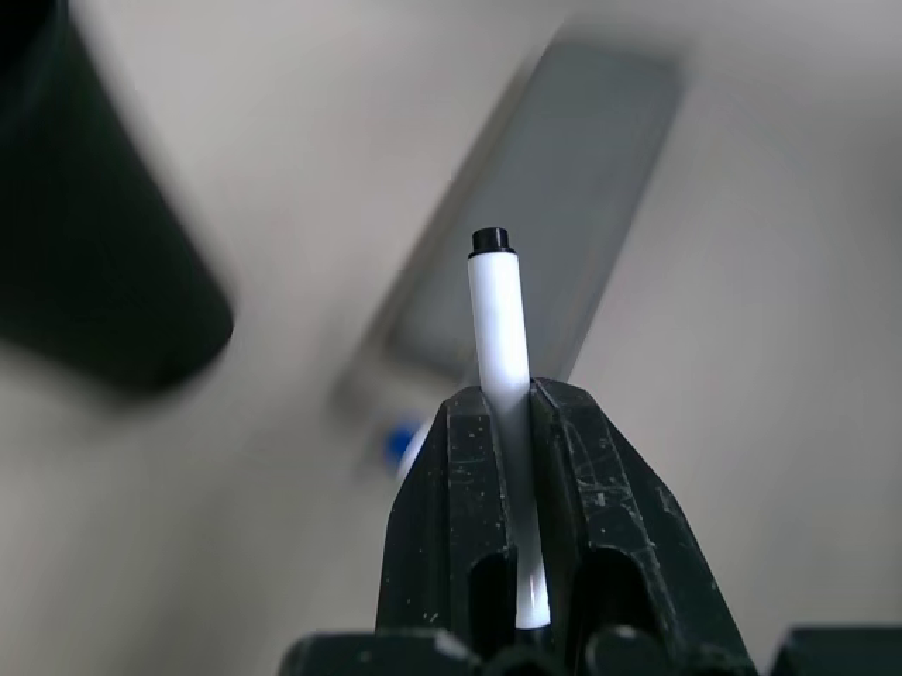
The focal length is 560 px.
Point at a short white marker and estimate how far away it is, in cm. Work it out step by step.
Pixel: (498, 330)
Opposite edges: (489, 228), (530, 627)
Span in the image = √((530 - 489)² + (627 - 228)²) = 401 px
Physical span ≈ 6.5 cm
Depth = focal length · physical span / span in the image = 560 · 6.5 / 401 = 9.1 cm
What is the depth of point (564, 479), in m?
0.07
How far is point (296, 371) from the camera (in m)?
0.18
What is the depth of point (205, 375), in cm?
17.5
